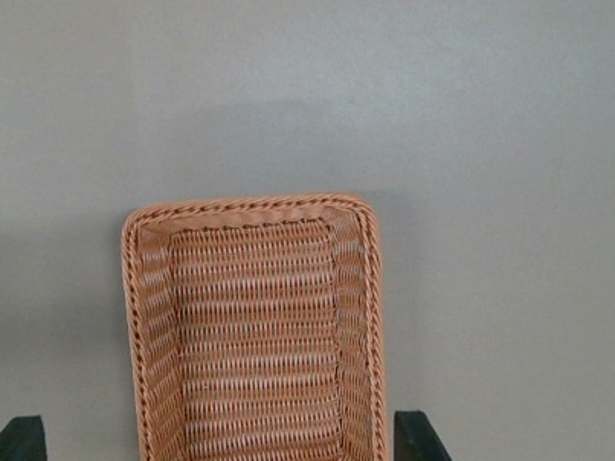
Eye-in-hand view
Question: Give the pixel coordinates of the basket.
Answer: 258,357

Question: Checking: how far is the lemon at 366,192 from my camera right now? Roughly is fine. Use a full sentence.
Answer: I can't answer that: there isn't a lemon in the photo.

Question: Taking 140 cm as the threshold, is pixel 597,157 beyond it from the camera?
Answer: No

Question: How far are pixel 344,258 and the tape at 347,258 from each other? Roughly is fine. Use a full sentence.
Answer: The camera can't see the tape from here.

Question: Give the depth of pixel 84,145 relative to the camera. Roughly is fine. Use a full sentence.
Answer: The camera sees pixel 84,145 at a depth of 59 cm.

